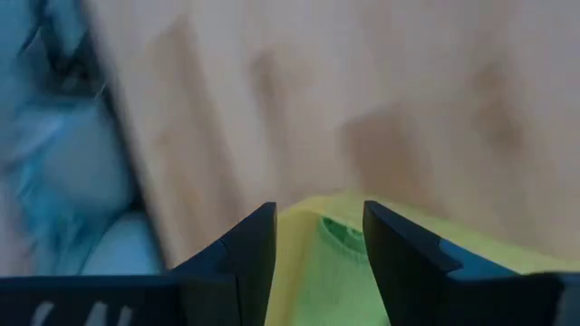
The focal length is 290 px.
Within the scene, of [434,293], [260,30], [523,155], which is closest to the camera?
[434,293]

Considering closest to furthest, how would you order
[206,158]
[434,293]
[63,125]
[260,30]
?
[434,293] < [260,30] < [206,158] < [63,125]

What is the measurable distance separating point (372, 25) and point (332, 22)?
0.02 m

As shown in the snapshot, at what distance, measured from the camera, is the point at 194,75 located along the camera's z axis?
0.22m

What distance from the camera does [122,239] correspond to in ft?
0.92

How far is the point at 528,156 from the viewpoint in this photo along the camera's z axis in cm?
13.7

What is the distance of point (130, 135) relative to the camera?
0.840ft

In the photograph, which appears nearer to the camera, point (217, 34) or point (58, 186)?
point (217, 34)

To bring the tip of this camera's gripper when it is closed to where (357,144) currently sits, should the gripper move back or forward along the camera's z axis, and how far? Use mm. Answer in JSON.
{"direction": "forward", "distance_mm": 63}

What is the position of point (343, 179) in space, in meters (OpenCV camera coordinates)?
(0.032, 0.009, 0.178)

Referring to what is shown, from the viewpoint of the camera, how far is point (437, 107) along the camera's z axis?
152 millimetres

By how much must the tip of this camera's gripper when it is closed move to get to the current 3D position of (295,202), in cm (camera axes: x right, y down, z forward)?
(-0.7, 0.7, 8.5)

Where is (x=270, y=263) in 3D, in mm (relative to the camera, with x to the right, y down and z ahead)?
(-6, 30, 90)

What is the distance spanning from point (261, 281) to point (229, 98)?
0.15 meters

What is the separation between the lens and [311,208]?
0.19 m

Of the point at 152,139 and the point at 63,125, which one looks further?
the point at 63,125

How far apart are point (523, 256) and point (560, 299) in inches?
5.24

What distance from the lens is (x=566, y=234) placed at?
13.5 cm

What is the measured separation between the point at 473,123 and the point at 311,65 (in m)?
0.09

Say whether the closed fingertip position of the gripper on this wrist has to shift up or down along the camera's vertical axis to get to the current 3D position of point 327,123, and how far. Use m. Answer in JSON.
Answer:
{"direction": "up", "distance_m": 0.043}

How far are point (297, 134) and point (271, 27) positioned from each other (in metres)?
0.07

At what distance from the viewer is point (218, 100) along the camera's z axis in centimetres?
21.1

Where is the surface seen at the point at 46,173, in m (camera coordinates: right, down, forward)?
(-0.273, 0.010, 0.324)

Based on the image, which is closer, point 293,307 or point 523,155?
point 523,155

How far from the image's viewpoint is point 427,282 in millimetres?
64

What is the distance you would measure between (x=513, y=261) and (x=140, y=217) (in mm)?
274

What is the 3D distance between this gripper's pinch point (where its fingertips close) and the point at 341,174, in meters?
0.07
